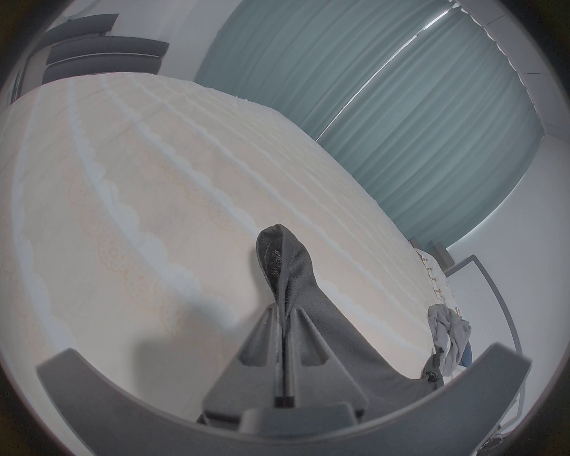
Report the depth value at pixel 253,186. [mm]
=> 178
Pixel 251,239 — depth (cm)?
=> 13.0
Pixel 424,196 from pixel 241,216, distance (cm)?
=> 156.9
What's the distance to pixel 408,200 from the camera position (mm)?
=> 1110
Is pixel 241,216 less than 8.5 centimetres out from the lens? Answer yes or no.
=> no
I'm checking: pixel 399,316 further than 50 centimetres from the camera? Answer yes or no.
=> no
